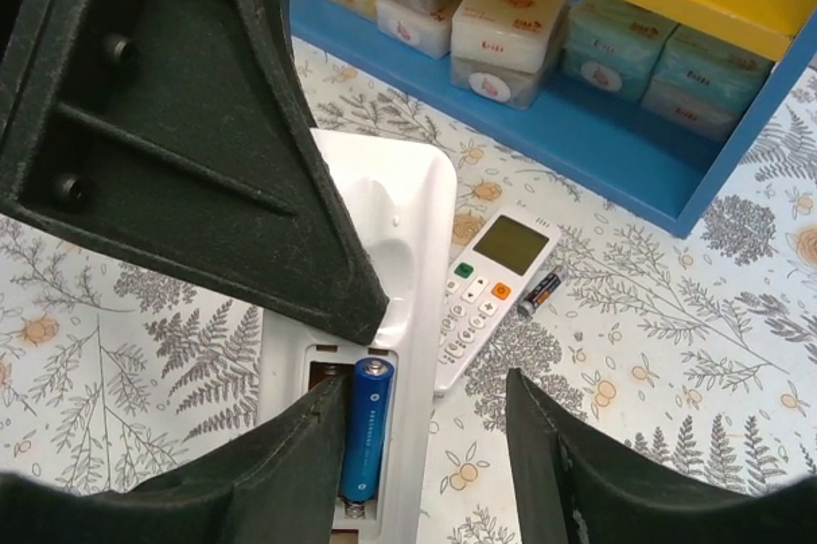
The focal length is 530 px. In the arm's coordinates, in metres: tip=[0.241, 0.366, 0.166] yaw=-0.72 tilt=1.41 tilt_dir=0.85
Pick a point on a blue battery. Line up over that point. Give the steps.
Blue battery: pixel (372, 373)
Where the gripper would land: (426, 387)
Error right in the picture: about -0.014 m
Error up in the picture: about -0.003 m
Picture right, in the arm's axes = (cos(yaw), sin(yaw)) = (cos(-0.72), sin(-0.72)) = (0.752, -0.659)
Picture up, in the arm's axes = (-sin(yaw), cos(yaw)) = (0.659, 0.752)
Move = error right * picture right + error up * picture up = -0.014 * (0.752, -0.659) + (-0.003) * (0.659, 0.752) = (-0.013, 0.007) m
New position = tip + move = (0.241, 0.366) + (-0.013, 0.007) = (0.228, 0.373) m
Length of the move = sqrt((-0.013)^2 + 0.007^2) = 0.015 m
Lined up already (within 0.02 m)? 0.015 < 0.02, so yes
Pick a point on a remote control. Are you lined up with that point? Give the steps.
Remote control: pixel (494, 269)
Where the gripper would land: (426, 387)
Error right in the picture: about 0.040 m
Error up in the picture: about 0.131 m
Picture right, in the arm's axes = (cos(yaw), sin(yaw)) = (cos(-0.72), sin(-0.72)) = (0.752, -0.659)
Picture up, in the arm's axes = (-sin(yaw), cos(yaw)) = (0.659, 0.752)
Move = error right * picture right + error up * picture up = 0.040 * (0.752, -0.659) + 0.131 * (0.659, 0.752) = (0.116, 0.072) m
New position = tip + move = (0.241, 0.366) + (0.116, 0.072) = (0.357, 0.438) m
Length of the move = sqrt(0.116^2 + 0.072^2) = 0.137 m
Lined up (within 0.02 m)? 0.137 >= 0.02, so no
